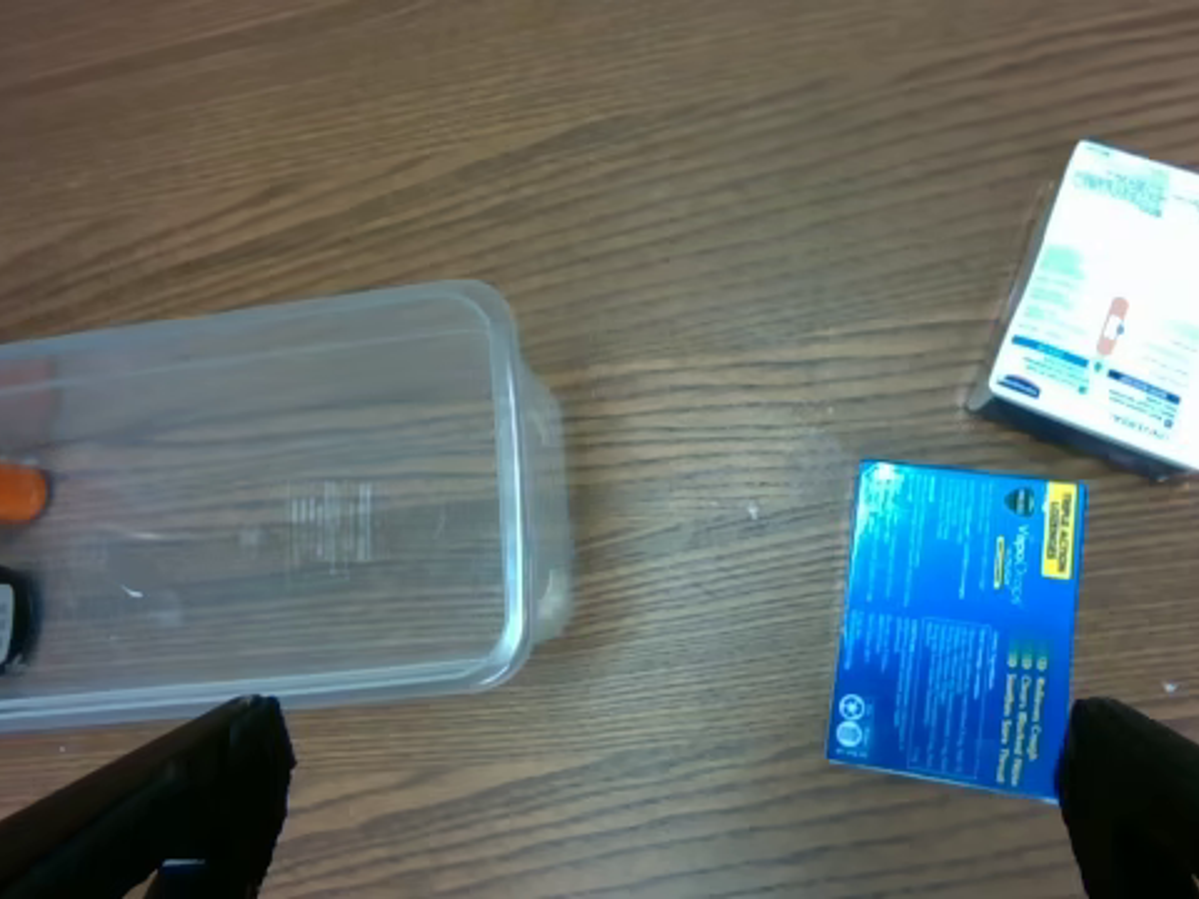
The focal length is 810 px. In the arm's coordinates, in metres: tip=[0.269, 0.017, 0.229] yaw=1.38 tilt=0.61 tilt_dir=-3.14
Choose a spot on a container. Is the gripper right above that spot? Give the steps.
Container: pixel (296, 545)
Going straight down, the gripper lands at: (742, 629)
Error right in the picture ≈ -0.202 m
Error up in the picture ≈ 0.033 m
Picture right, in the arm's axes = (cos(yaw), sin(yaw)) = (cos(1.38), sin(1.38)) = (0.190, 0.982)
Picture up, in the arm's axes = (-sin(yaw), cos(yaw)) = (-0.982, 0.190)
Move = error right × picture right + error up × picture up = -0.202 × (0.190, 0.982) + 0.033 × (-0.982, 0.190) = (-0.071, -0.192) m
Target = tip + move = (0.269, 0.017) + (-0.071, -0.192) = (0.198, -0.175) m
Length of the move = √((-0.071)² + (-0.192)²) = 0.205 m
Lined up (within 0.02 m)? 0.205 ≥ 0.02, so no
